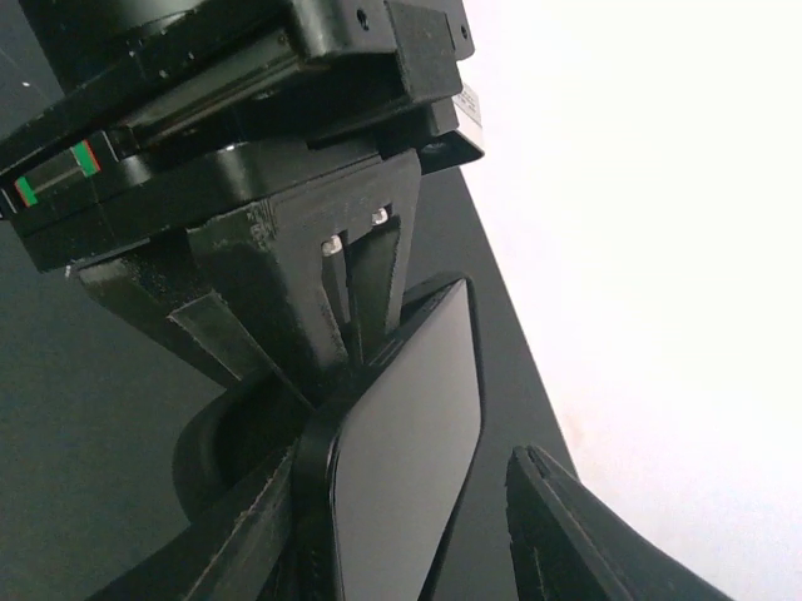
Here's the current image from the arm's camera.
How far forward is the thin dark phone, measured from the fingertips along where the gripper points?
0.008 m in the pointing direction.

Which way is the thin dark phone from the fingertips, left or right, and how far?
My estimate is 0.005 m to the left.

